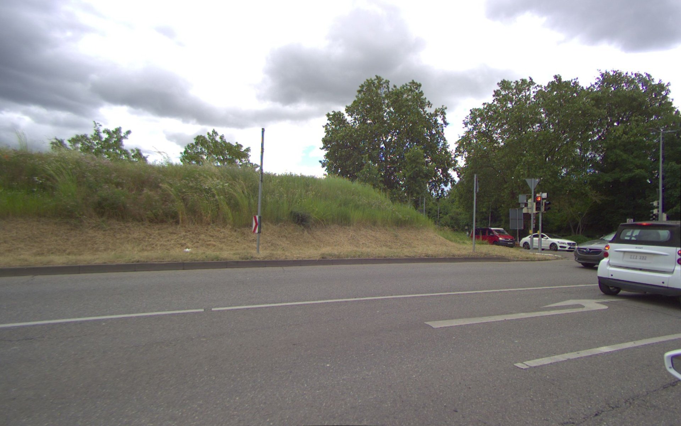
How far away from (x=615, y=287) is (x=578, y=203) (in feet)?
154

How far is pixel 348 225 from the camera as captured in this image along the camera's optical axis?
15.2 metres

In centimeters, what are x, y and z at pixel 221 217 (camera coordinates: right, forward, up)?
(-434, 1243, -8)

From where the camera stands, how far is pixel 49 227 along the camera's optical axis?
9.39 meters

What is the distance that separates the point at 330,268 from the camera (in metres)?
8.97

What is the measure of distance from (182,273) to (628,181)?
54281mm

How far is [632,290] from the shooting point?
292 inches

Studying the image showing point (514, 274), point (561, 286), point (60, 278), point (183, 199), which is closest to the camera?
point (60, 278)

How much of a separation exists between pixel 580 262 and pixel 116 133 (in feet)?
105

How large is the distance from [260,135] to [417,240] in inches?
351

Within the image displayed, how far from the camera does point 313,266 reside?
30.2 feet

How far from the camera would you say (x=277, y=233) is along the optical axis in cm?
1304

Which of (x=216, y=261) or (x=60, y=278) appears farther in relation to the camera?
(x=216, y=261)

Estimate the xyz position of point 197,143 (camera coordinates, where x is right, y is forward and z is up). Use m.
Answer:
(-13.63, 32.71, 6.43)

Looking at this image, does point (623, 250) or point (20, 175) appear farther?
point (20, 175)

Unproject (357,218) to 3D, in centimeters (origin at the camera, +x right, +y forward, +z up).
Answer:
(66, 1585, -15)

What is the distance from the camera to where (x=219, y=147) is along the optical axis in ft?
99.6

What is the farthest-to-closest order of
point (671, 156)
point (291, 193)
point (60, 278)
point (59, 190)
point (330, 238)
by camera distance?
point (671, 156) → point (291, 193) → point (330, 238) → point (59, 190) → point (60, 278)

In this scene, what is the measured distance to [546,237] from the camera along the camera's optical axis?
27.8 m

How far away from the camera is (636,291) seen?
7.39 m

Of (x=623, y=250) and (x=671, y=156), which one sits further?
(x=671, y=156)

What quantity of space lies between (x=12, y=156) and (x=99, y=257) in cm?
609

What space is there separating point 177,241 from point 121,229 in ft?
5.19
